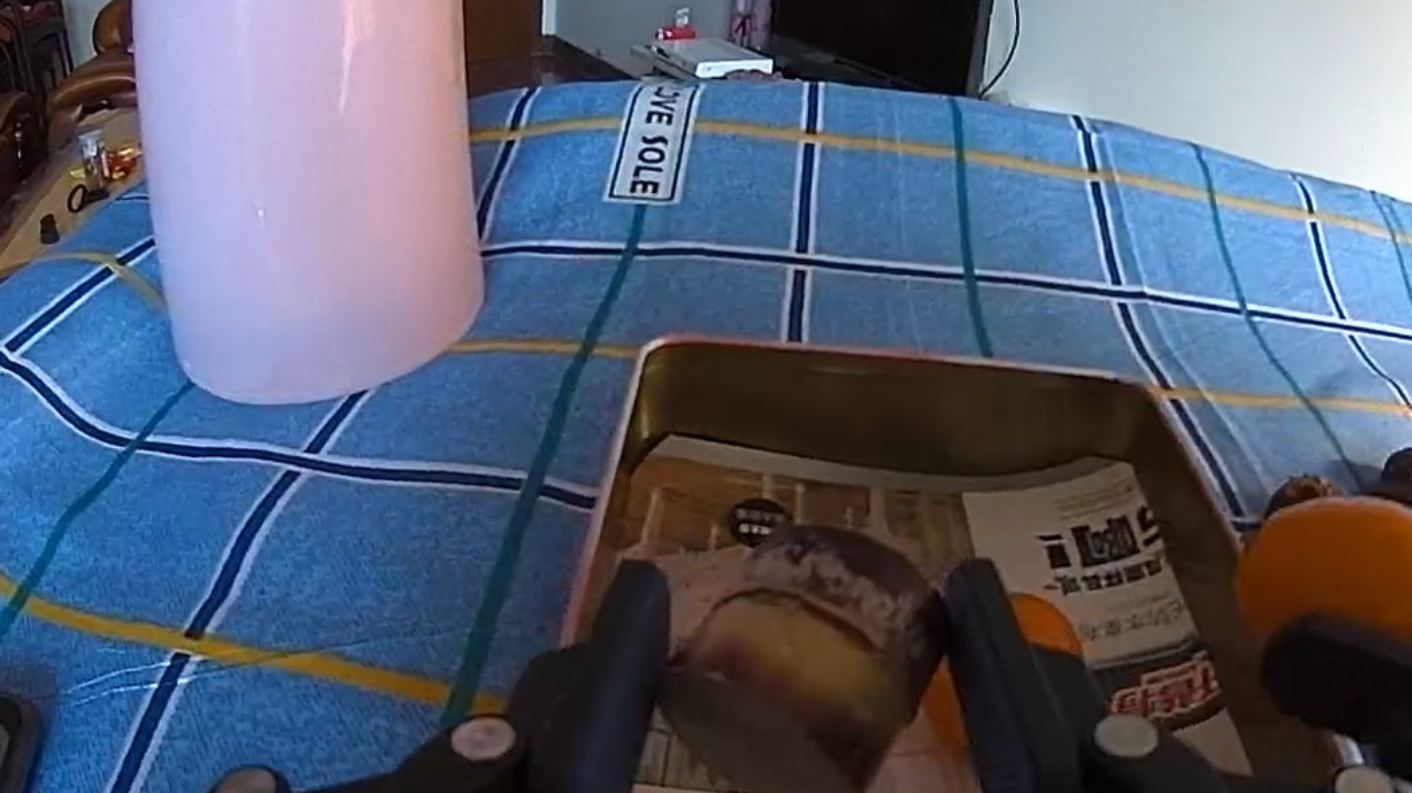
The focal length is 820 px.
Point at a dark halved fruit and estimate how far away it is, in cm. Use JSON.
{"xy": [810, 679], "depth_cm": 9.3}
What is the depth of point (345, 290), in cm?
24.7
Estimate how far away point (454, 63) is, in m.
0.27
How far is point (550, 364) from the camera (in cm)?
28.8
